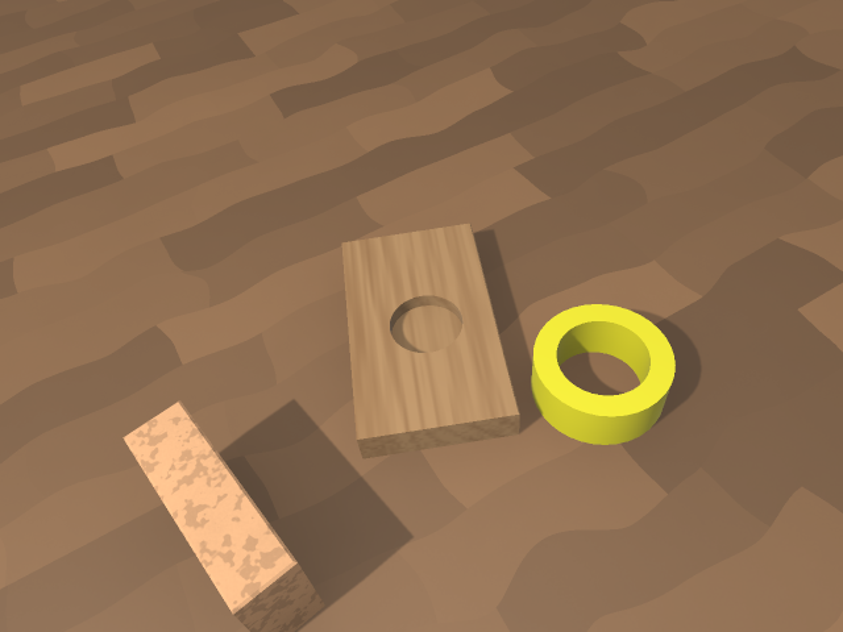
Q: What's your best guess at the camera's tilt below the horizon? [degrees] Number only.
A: 50
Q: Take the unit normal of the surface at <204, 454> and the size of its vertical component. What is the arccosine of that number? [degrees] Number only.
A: 1
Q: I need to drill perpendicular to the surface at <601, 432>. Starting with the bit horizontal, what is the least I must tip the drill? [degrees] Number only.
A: 0
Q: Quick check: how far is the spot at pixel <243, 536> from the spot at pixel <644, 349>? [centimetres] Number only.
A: 15
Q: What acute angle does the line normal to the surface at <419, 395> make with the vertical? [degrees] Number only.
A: 0
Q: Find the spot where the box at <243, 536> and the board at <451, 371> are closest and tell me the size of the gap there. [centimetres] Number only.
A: 4
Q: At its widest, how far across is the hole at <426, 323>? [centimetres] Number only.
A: 3
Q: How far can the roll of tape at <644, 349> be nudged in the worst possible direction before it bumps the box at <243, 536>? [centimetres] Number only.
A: 10
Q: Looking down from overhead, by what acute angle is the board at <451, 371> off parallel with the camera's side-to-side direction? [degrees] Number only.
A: 83
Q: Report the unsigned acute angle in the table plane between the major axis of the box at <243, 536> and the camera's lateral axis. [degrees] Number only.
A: 50
